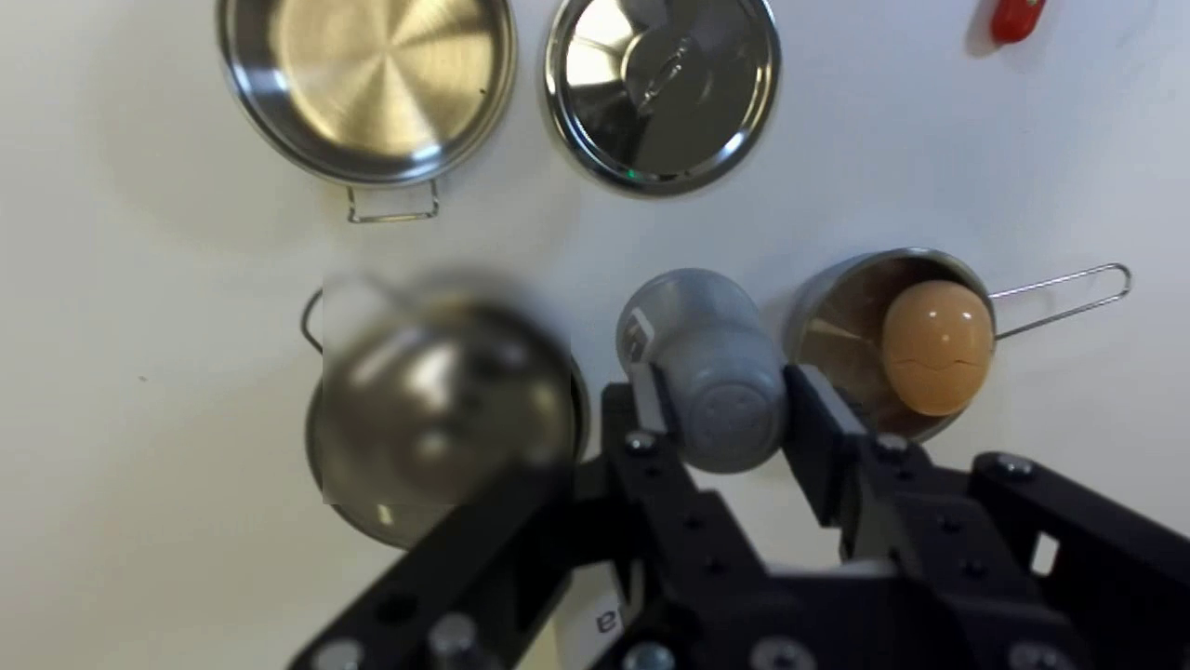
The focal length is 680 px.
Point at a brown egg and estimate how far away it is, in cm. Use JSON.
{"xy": [938, 345], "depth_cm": 28.9}
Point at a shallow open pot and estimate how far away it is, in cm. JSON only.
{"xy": [380, 83], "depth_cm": 25.5}
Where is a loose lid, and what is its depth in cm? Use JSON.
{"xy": [663, 93], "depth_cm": 28.2}
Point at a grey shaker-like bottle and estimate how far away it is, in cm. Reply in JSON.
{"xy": [693, 311], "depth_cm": 17.4}
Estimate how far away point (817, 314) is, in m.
0.303
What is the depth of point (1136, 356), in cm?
34.9
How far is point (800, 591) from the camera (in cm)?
9.0
